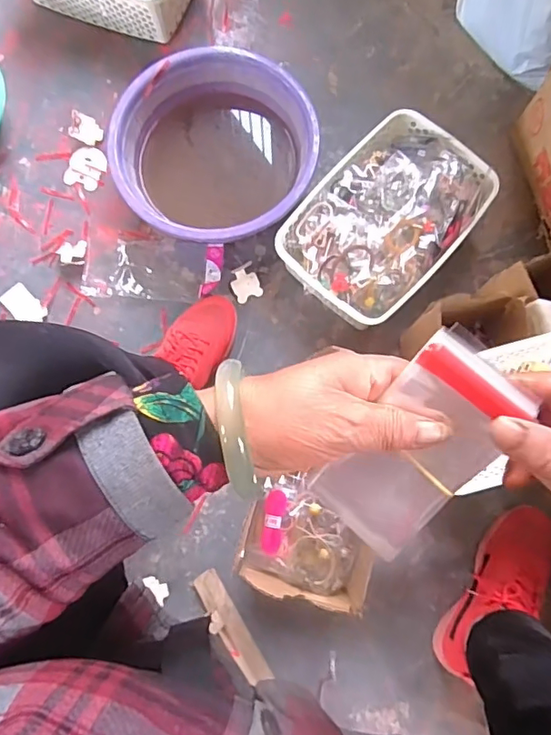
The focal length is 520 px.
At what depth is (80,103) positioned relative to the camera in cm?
86.4

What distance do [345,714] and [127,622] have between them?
0.457 m

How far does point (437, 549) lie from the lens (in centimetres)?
72.0

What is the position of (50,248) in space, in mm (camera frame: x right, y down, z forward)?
(-349, -185, 811)

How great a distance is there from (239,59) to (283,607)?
77.8 centimetres

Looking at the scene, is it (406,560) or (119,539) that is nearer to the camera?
(119,539)

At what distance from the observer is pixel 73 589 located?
270mm

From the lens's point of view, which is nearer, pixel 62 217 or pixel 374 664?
pixel 374 664

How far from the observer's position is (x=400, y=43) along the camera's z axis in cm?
88.6

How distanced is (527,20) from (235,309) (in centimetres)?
60.9

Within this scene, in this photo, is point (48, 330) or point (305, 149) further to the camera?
point (305, 149)

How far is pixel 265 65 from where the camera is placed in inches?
29.68

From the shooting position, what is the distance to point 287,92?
754 mm

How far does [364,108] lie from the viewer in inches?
33.81

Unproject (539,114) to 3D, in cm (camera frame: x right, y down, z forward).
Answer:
(37.3, -35.8, 73.2)

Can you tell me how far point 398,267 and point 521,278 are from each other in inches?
6.33

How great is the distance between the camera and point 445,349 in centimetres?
25.8

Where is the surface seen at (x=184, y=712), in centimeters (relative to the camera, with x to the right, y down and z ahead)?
(-4.1, 15.5, 23.8)

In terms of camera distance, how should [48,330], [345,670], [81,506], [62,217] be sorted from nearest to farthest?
[81,506]
[48,330]
[345,670]
[62,217]

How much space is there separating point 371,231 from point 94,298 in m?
0.423

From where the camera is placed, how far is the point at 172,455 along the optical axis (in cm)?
25.3

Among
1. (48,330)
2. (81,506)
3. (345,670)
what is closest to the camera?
(81,506)

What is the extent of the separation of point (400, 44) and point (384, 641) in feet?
3.091
